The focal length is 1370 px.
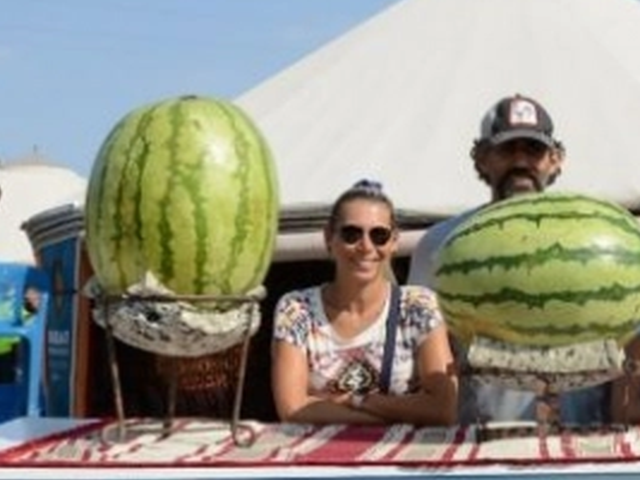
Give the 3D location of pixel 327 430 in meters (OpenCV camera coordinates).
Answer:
(0.02, 0.45, 3.25)

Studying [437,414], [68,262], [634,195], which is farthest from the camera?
[68,262]

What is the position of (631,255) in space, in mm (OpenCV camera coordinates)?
(648, 33, 2805)

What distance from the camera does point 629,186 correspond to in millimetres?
7769

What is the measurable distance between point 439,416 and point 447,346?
21 centimetres

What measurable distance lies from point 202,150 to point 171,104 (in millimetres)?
171

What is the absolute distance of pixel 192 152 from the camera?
2943mm

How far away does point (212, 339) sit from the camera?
2956 mm

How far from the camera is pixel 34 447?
313 cm

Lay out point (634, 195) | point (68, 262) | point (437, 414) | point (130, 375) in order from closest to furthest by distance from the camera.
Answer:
point (437, 414) < point (130, 375) < point (634, 195) < point (68, 262)

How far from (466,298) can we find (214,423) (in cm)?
79

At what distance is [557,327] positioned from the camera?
279cm

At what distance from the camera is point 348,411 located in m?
3.38

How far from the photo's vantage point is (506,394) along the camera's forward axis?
3515mm

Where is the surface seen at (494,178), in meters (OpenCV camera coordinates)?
(0.49, -0.17, 3.86)

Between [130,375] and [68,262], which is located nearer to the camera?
[130,375]

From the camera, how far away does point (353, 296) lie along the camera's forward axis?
11.5 feet

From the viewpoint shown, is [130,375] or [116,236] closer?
[116,236]

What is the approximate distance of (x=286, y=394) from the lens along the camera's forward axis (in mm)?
3448

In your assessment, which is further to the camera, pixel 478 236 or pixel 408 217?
pixel 408 217

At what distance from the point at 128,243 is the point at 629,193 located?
519 centimetres

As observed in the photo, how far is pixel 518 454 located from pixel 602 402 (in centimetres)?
70

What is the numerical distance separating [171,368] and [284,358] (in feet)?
0.98
